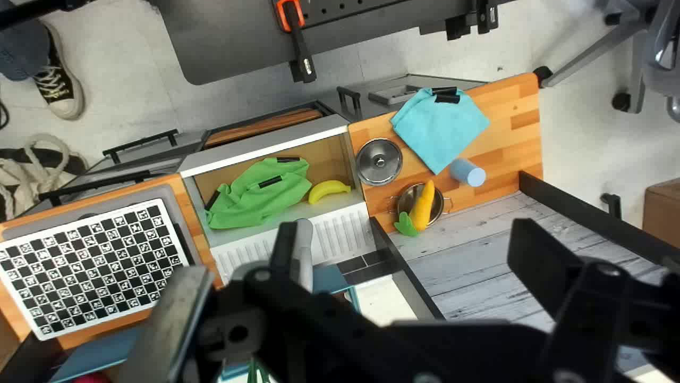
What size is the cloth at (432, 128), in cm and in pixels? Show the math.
Actual size ≈ 14.5 cm
Edge pixels: (411, 148), (467, 96)
Size in the image = √((467 − 411)² + (148 − 96)²) = 76 px
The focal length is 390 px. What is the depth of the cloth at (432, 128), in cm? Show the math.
Depth = focal length × actual size ÷ size in the image = 390 × 14.5 ÷ 76 = 74.4 cm
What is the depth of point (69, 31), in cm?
110.0
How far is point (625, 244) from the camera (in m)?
0.595
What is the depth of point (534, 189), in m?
0.783
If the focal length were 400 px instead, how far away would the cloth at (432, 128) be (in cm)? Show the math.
Depth = focal length × actual size ÷ size in the image = 400 × 14.5 ÷ 76 = 76.3 cm
